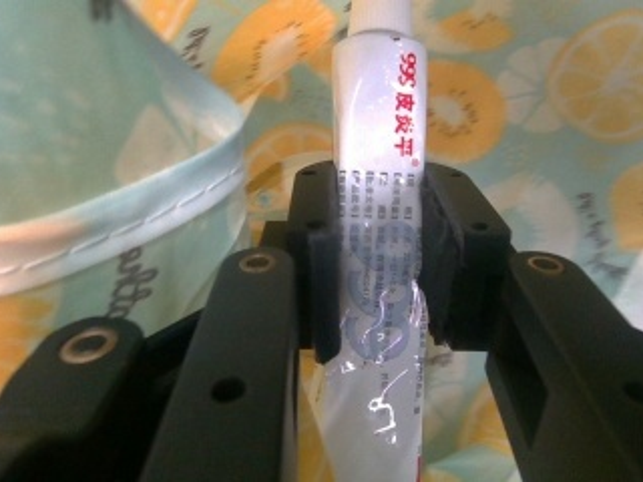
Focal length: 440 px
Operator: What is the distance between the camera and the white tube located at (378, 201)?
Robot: Somewhere near 9.8 cm.
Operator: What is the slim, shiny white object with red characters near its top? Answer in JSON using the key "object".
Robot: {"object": "a squeeze tube with a white cap"}
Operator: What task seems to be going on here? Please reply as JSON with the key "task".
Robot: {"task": "gripping a white tube between the gripper's jaws, perhaps to pick it up or put it down"}
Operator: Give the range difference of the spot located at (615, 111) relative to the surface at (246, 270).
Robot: The spot located at (615, 111) sits 8.5 cm further back.
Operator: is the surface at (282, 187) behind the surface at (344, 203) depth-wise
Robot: Yes.
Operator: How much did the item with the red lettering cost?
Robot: Can't tell from the photo.
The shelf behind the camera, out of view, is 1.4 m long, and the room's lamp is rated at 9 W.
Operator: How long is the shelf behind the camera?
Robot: The shelf behind the camera is 1.4 m long.
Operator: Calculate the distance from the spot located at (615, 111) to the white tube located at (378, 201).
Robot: Straight line: 12.9 cm.
